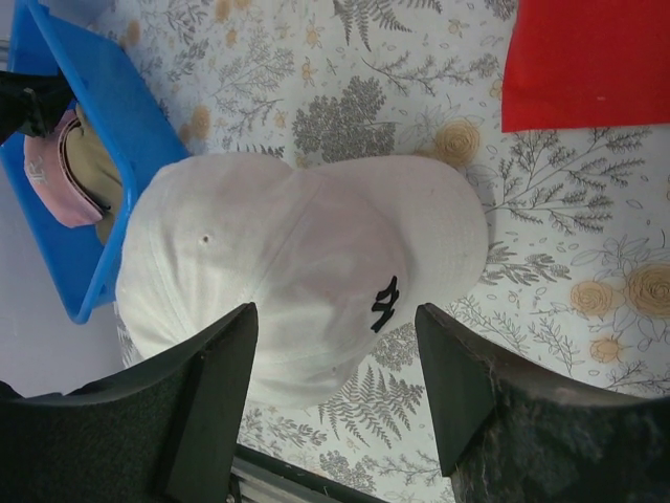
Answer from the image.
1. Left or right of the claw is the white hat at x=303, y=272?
Left
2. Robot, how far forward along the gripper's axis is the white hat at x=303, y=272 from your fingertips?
~0.053 m
